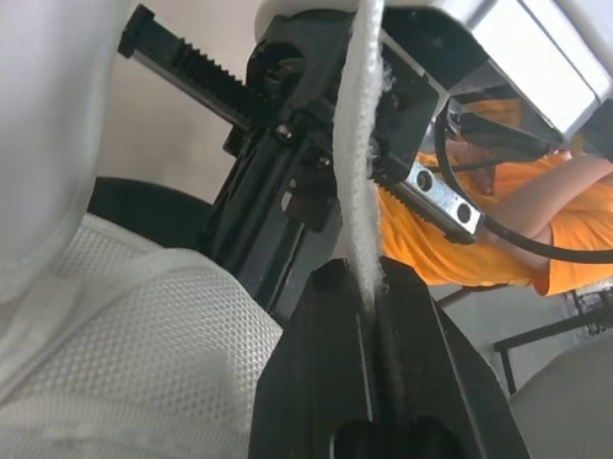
depth to the surface at (x=329, y=70)	11.5 cm
est. distance the surface at (x=329, y=70) to the surface at (x=245, y=177)	3.4 cm
the surface at (x=224, y=214) depth	12.7 cm
